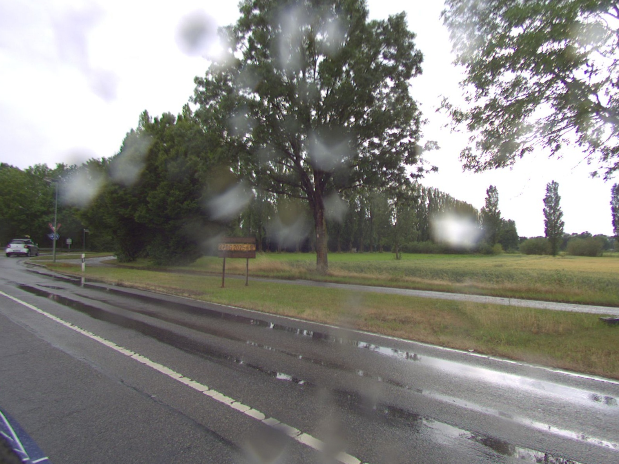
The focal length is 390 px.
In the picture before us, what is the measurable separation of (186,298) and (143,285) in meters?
4.16

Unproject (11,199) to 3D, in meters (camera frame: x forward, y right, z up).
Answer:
(60.48, -45.24, 4.81)

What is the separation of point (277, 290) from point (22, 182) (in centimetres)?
6868

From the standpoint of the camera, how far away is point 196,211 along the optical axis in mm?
26640

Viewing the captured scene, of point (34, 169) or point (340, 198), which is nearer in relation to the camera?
point (340, 198)

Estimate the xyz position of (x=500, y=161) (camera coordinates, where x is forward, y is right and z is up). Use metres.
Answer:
(10.89, 5.39, 1.92)

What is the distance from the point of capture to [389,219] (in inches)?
2178

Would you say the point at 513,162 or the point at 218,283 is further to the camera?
the point at 218,283

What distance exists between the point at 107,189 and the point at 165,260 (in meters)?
5.82

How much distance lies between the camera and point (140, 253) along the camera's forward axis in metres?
32.7

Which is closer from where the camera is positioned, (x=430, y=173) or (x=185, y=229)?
(x=430, y=173)

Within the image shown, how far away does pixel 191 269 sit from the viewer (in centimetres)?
2556

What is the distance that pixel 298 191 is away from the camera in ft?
67.7

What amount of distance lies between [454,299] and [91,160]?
1245 inches

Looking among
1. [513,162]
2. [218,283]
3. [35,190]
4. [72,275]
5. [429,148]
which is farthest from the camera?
[35,190]

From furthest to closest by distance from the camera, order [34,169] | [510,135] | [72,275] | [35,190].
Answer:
[35,190]
[34,169]
[72,275]
[510,135]

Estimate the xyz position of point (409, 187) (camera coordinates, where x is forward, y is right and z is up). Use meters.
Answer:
(18.53, 4.77, 2.08)

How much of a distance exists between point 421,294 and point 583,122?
695cm

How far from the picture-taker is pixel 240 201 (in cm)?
2668

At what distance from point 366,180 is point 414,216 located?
41.1m

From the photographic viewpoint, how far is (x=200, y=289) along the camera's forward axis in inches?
522

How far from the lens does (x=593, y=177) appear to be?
54.8 ft

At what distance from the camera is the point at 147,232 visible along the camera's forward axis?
29062mm
